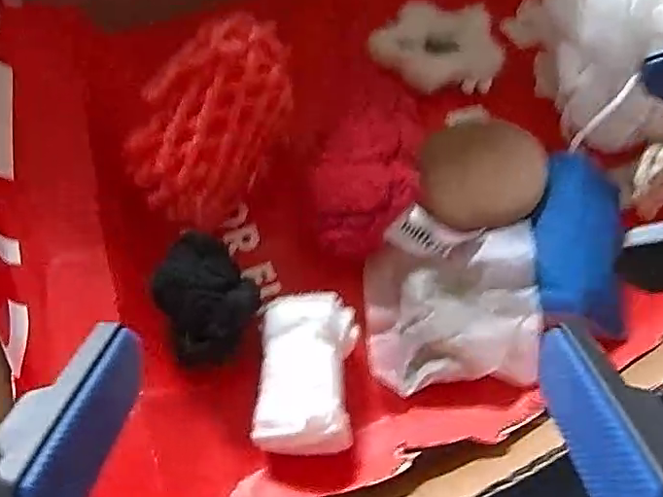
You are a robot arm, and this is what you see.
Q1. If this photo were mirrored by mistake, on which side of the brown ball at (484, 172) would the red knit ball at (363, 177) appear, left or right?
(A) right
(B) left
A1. A

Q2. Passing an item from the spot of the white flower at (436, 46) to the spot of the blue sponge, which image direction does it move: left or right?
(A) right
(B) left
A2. A

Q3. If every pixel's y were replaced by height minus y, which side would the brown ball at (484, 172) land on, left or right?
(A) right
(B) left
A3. A

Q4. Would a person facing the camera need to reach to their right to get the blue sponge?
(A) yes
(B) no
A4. B

